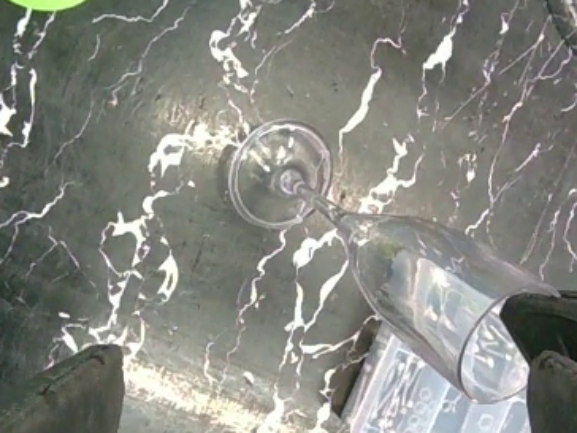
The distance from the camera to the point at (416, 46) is 46.4 cm.
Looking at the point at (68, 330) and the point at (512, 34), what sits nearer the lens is the point at (68, 330).
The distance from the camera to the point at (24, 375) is 40.8 cm.
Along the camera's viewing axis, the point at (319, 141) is 45.0 cm out.
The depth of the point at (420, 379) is 43.3 cm.
